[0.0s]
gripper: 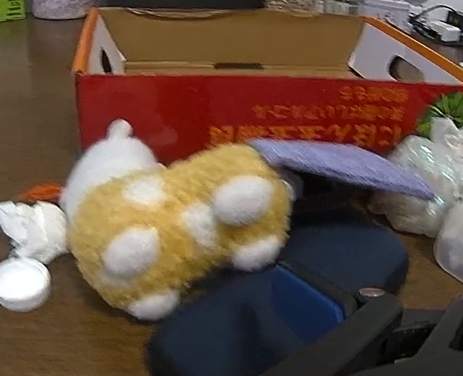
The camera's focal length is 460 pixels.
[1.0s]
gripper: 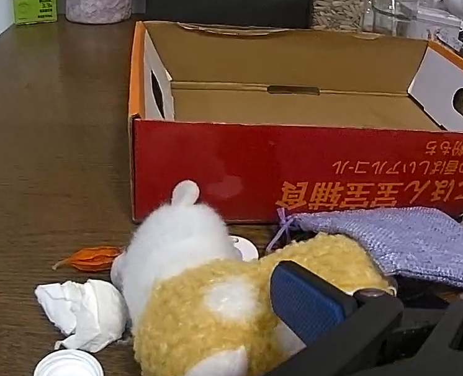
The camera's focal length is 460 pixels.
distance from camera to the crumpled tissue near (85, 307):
200 millimeters
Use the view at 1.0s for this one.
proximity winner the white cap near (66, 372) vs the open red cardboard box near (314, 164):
the white cap
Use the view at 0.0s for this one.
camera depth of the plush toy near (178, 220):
194 millimeters
